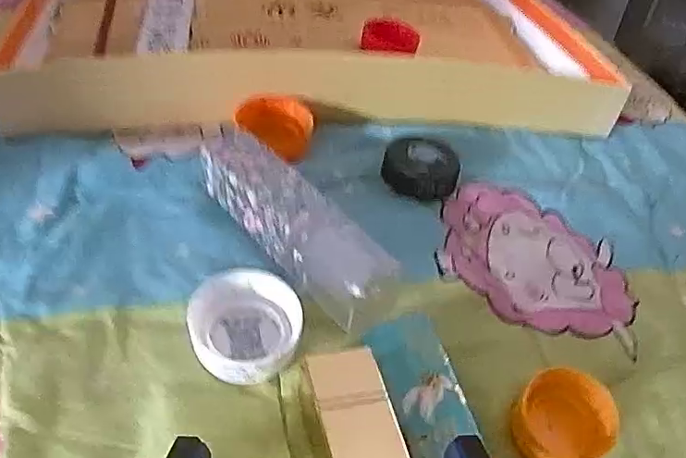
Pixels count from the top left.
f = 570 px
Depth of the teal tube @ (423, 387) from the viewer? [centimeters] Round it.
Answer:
Around 14 cm.
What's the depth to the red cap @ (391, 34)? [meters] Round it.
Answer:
Around 0.28 m.
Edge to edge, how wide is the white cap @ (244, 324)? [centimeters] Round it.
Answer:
Around 3 cm.
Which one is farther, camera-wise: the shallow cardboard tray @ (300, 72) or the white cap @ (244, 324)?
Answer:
The shallow cardboard tray.
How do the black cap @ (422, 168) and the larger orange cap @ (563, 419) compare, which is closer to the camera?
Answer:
The larger orange cap.
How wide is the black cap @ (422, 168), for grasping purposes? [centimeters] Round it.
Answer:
Around 3 cm.
